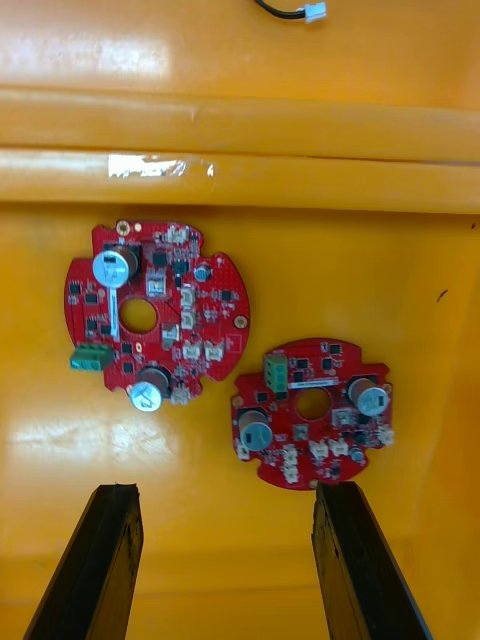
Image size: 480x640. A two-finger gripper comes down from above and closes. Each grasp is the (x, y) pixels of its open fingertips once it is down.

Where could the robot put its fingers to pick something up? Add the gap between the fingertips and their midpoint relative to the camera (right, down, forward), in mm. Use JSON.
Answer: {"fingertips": [[68, 331], [245, 363]], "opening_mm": 90, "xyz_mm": [-36, 19, 199]}

